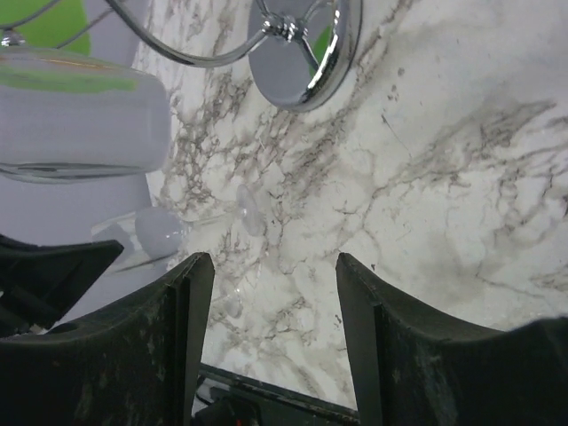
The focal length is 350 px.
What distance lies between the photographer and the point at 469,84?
0.703 feet

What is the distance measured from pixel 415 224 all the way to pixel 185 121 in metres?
0.471

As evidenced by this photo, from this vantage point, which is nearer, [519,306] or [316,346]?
[519,306]

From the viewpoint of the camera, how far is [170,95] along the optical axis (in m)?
0.643

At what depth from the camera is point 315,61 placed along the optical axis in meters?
0.294

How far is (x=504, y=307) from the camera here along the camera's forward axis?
216 millimetres

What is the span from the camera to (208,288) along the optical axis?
0.142 meters

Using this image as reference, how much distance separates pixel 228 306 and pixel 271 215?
219 mm

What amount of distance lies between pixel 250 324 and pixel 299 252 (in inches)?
7.24

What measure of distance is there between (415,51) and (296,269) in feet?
0.808

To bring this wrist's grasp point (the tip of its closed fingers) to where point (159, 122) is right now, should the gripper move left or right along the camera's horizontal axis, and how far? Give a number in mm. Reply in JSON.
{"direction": "left", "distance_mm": 62}

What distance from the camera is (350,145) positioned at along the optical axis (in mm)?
302

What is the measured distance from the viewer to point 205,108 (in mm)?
528

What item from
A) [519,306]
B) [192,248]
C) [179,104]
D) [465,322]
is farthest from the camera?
[192,248]

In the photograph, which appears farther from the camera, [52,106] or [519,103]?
[519,103]

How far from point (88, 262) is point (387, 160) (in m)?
0.296

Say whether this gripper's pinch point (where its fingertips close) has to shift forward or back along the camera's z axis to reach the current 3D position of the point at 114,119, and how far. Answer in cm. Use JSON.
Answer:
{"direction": "forward", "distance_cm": 2.4}

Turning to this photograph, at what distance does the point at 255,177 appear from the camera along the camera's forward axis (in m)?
0.439

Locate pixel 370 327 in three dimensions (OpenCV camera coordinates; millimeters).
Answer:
(22, 29, 89)

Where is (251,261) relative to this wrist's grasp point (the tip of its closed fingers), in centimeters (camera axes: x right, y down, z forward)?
(-4.2, 4.3, 32.9)

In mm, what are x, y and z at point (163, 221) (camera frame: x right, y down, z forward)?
(-137, 6, 387)

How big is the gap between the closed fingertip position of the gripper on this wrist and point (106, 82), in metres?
0.124

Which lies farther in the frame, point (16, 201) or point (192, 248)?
point (16, 201)

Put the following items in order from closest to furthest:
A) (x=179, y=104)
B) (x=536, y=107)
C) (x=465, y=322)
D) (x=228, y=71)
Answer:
1. (x=465, y=322)
2. (x=536, y=107)
3. (x=228, y=71)
4. (x=179, y=104)

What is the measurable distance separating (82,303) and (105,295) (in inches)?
1.83

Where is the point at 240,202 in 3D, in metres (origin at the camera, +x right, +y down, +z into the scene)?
(-0.064, -0.018, 0.480)

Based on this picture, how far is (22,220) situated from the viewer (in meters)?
0.749
